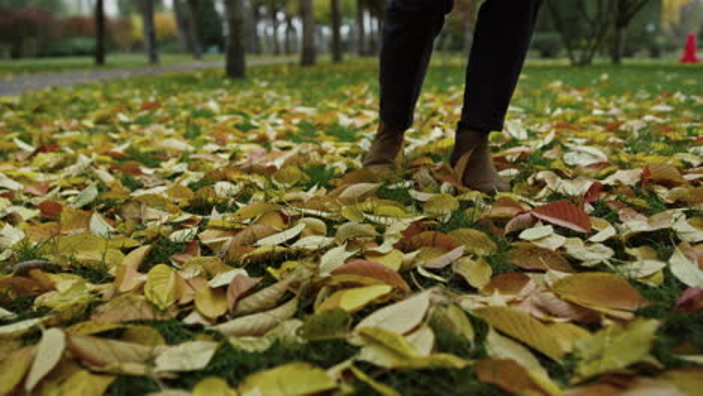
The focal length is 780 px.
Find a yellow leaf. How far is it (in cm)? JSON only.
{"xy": [401, 351], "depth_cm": 89.5}
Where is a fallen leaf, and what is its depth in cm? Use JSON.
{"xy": [187, 356], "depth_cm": 93.5}
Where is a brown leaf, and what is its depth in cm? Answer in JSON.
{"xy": [600, 291], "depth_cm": 101.3}
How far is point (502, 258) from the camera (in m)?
1.17
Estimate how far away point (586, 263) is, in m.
1.14
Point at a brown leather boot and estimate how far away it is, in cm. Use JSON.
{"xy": [476, 162], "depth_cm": 154.7}
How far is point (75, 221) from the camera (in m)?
1.39
